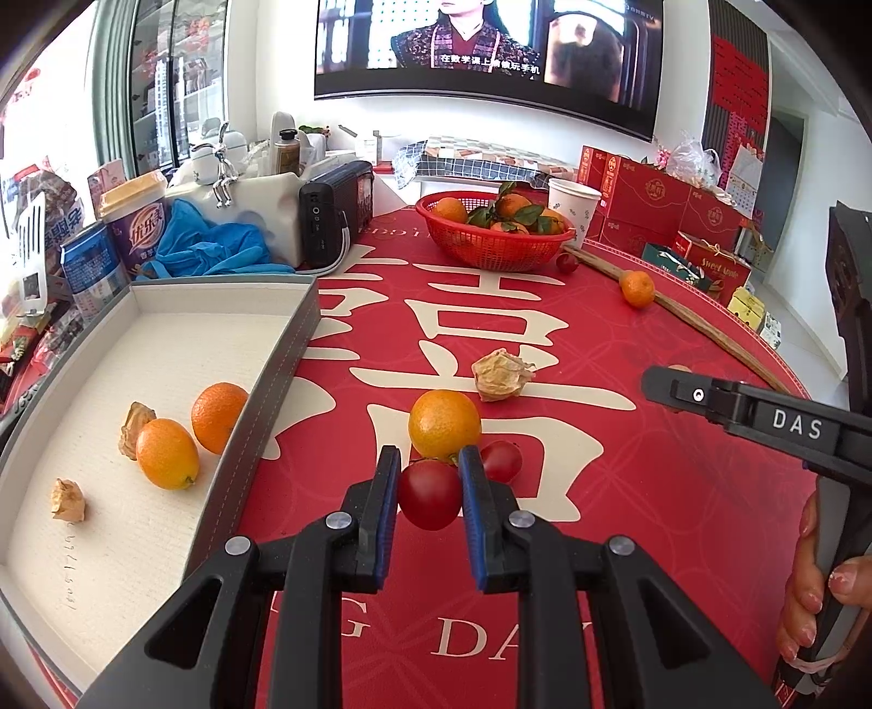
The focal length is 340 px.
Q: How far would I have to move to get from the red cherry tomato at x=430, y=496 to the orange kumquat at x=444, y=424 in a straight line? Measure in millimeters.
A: 42 mm
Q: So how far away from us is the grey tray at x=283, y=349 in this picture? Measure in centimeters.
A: 17 cm
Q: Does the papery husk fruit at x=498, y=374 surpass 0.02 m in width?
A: yep
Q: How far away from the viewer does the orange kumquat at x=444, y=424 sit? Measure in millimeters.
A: 143 mm
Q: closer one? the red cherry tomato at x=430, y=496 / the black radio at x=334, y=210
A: the red cherry tomato
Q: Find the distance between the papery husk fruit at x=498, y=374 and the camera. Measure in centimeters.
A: 18 cm
